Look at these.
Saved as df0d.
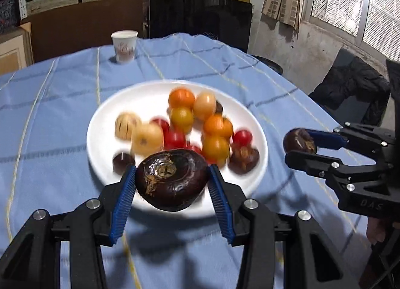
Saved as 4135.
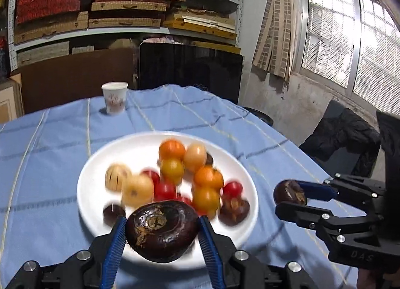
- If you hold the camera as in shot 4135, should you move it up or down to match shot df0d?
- Down.
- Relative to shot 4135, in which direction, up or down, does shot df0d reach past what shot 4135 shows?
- Down.
